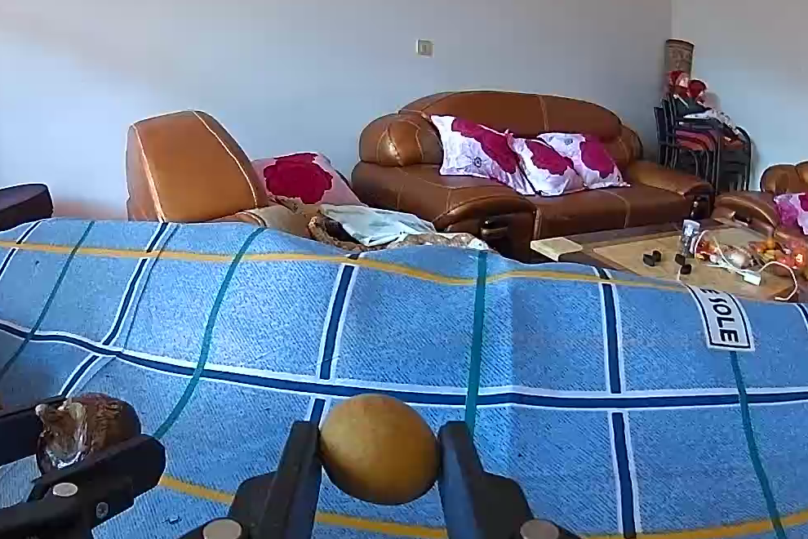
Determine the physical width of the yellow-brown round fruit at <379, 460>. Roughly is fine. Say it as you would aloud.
Twenty-seven millimetres
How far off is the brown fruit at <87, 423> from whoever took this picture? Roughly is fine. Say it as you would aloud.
One hundred thirty-eight millimetres
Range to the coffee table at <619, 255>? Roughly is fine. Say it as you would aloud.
One thousand four hundred twenty-three millimetres
